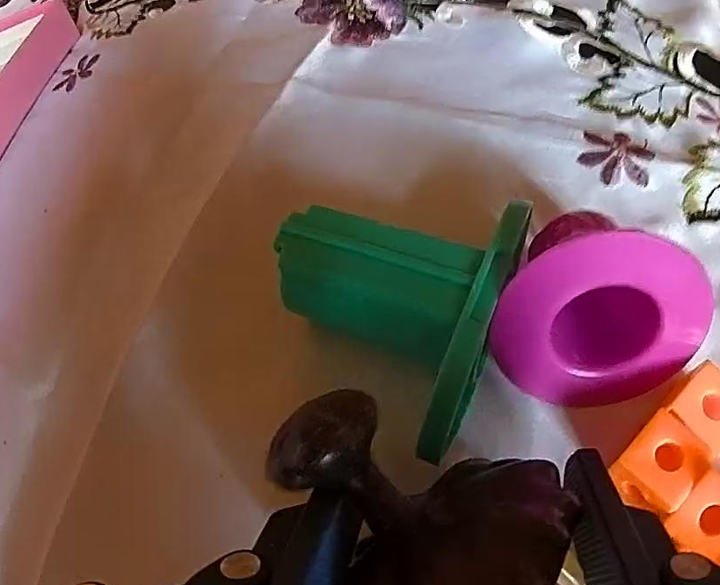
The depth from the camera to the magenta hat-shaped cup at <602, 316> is 12.5 cm.
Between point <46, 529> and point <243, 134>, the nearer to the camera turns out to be point <46, 529>.
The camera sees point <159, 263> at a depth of 17.5 cm.
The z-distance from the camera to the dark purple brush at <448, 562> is 8.2 cm.
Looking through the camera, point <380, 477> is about 10.3 cm away.
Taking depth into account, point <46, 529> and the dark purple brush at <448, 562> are 13.0 cm apart.
